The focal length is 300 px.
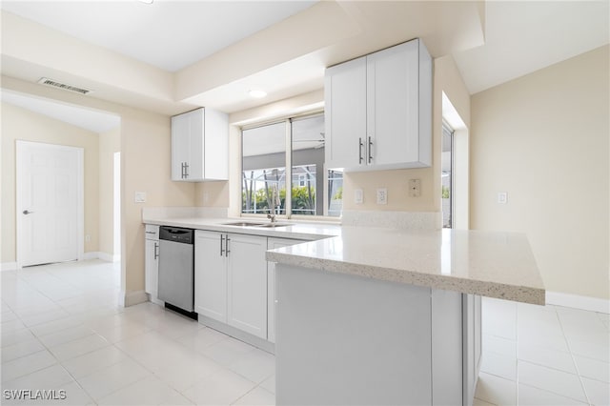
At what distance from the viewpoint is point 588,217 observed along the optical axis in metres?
3.24

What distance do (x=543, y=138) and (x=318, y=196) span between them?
2709 millimetres

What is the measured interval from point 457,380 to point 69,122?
22.6 ft

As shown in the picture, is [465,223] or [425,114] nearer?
[425,114]

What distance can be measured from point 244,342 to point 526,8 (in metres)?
3.45

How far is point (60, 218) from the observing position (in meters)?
5.48

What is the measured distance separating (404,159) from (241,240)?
1.42 meters

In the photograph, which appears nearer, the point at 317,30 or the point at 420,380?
the point at 420,380

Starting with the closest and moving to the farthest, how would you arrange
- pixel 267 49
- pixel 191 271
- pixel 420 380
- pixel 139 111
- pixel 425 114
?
pixel 420 380
pixel 425 114
pixel 267 49
pixel 191 271
pixel 139 111

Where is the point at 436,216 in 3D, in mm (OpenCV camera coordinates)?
(940, 99, 2156)

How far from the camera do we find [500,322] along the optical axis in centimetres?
286

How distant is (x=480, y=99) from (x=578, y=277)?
2.35 metres

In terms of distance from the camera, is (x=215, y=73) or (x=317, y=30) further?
(x=215, y=73)

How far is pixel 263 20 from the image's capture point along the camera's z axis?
7.63 ft

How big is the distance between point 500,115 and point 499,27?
1.52 meters

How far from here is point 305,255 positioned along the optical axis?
3.69 feet

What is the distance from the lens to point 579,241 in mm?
3293

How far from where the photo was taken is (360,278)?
1.03 metres

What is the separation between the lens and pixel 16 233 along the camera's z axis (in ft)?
16.3

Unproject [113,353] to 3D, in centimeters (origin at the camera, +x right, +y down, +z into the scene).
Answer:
(-145, 114, 228)

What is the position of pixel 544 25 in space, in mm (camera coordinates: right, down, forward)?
(2077, -1540, 2605)

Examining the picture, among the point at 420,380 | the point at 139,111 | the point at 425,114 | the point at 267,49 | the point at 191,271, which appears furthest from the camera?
the point at 139,111

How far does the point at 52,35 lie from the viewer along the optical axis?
7.98 feet
